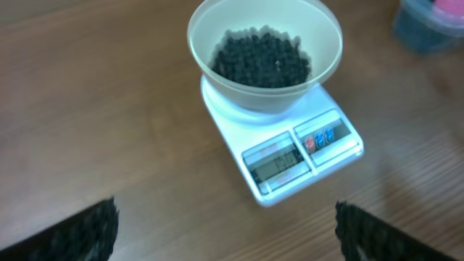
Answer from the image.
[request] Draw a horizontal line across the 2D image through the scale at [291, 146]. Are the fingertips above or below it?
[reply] In the 2D image, the fingertips are below the scale at [291, 146].
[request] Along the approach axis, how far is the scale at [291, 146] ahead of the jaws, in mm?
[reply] It's 174 millimetres.
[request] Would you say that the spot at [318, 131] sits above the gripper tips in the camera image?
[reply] Yes.
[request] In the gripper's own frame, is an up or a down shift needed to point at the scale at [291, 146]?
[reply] Move the gripper down.
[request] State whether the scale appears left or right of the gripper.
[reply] My answer: right.
